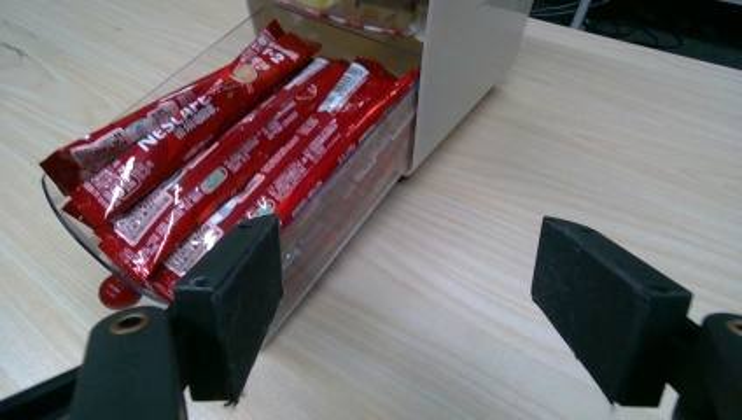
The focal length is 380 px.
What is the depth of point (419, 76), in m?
0.185
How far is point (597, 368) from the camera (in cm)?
7.6
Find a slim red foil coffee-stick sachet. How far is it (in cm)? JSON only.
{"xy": [161, 153], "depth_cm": 17.6}
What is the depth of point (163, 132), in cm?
17.6
